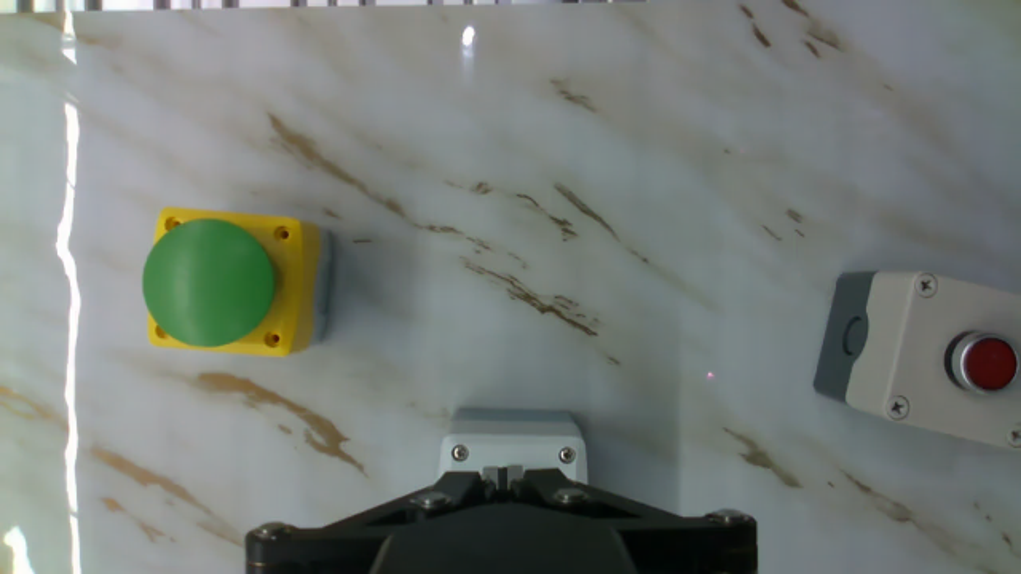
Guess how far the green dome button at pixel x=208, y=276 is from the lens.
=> About 33.4 cm from the camera.
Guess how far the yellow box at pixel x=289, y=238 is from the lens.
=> About 35.9 cm from the camera.
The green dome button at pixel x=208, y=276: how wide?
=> My estimate is 5.9 cm.
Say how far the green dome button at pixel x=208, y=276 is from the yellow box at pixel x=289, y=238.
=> approx 4.3 cm
